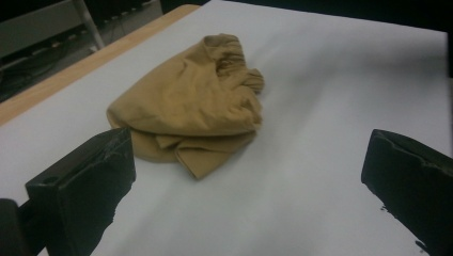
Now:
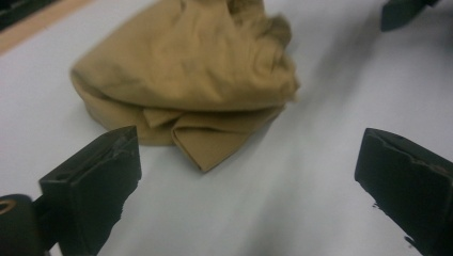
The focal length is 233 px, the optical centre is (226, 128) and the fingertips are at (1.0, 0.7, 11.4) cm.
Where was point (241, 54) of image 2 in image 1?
[221, 100]
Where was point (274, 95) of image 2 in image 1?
[241, 125]
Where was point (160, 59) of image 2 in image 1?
[169, 102]
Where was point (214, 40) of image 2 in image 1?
[204, 90]
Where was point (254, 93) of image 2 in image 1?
[229, 123]
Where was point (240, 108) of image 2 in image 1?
[222, 133]
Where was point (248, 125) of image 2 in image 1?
[229, 146]
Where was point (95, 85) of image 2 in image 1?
[123, 120]
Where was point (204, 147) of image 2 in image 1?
[198, 162]
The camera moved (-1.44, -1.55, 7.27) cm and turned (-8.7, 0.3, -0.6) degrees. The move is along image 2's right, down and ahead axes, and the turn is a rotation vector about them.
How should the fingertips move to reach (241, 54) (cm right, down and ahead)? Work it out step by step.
In image 1: (221, 100)
Lens distortion: small
With the camera's turn undone = (221, 100) rotated by (8.7, -0.3, 0.6) degrees = (220, 63)
Parallax in x = 220 - 241 = -21 px
Pixels from centre = 220 - 226 = -6 px
Depth = (focal length × move right - pixels from centre × move ahead) / parallax = (233 × (-1.44) - (-6) × 7.27) / (-21) = (-335.52 - (-43.62)) / (-21) = -291.9 / (-21) = 13.9 cm
Right of the camera = (x - centre x) × depth / focal length = (241 - 226) × 13.9 / 233 = 0.9 cm
Down from the camera = (y - centre y) × depth / focal length = (54 - 128) × 13.9 / 233 = -4.4 cm
From the fingertips = (right, down, depth) - fingertips = (0.9, -4.4, 13.9) - (1.0, 0.7, 11.4) = (-0.1, -5.1, 2.5) cm
Between the fingers? no
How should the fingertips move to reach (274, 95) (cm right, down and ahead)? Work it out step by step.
In image 1: (241, 125)
Lens distortion: small
With the camera's turn undone = (241, 125) rotated by (8.7, -0.3, 0.6) degrees = (240, 89)
Parallax in x = 240 - 274 = -34 px
Pixels from centre = 240 - 226 = 14 px
Depth = (focal length × move right - pixels from centre × move ahead) / parallax = (233 × (-1.44) - 14 × 7.27) / (-34) = (-335.52 - 101.78) / (-34) = -437.3 / (-34) = 12.9 cm
Right of the camera = (x - centre x) × depth / focal length = (274 - 226) × 12.9 / 233 = 2.7 cm
Down from the camera = (y - centre y) × depth / focal length = (95 - 128) × 12.9 / 233 = -1.8 cm
From the fingertips = (right, down, depth) - fingertips = (2.7, -1.8, 12.9) - (1.0, 0.7, 11.4) = (1.7, -2.5, 1.5) cm
Between the fingers? no
